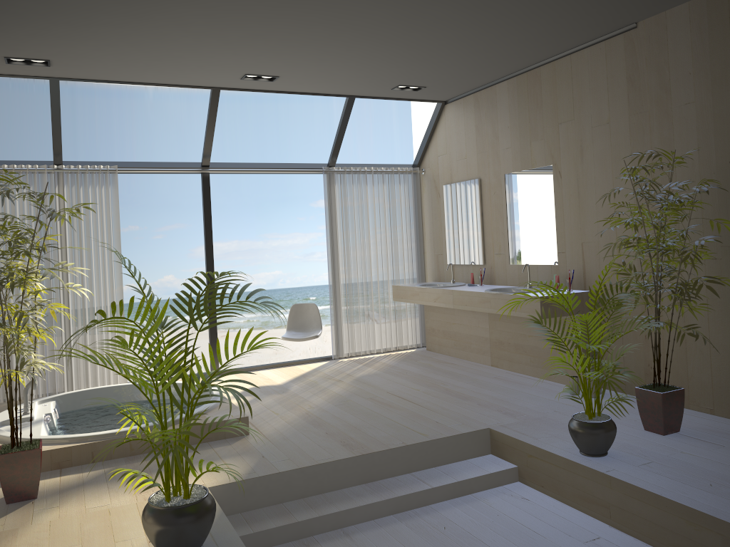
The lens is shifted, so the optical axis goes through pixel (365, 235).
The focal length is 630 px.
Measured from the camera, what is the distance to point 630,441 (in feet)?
12.3

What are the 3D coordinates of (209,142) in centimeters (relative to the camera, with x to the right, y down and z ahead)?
(-153, -92, 618)

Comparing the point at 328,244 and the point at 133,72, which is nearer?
the point at 133,72

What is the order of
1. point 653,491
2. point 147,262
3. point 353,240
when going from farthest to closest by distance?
point 147,262 > point 353,240 > point 653,491

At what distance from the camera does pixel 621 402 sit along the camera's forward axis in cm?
458

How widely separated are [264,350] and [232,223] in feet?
11.5

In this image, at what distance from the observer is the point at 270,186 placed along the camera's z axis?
55.6 ft

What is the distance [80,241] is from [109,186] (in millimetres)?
559

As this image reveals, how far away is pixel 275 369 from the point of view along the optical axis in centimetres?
653

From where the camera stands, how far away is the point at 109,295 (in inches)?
231

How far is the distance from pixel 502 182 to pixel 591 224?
118 cm

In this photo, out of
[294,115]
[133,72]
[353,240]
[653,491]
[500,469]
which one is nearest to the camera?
[653,491]

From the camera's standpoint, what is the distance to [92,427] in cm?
458

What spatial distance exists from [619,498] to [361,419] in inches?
72.9

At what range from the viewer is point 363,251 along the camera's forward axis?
275 inches

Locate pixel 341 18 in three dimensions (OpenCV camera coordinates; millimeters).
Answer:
(-154, -1444, 4185)

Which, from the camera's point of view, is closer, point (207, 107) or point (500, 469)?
point (500, 469)

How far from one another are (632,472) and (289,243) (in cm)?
1421

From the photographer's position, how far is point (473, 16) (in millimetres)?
4275

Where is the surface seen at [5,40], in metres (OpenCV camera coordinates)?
(-2.44, -1.32, 4.29)

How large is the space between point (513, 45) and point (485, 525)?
11.5ft

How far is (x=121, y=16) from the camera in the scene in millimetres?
3951

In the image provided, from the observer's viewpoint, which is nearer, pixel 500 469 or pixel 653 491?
pixel 653 491
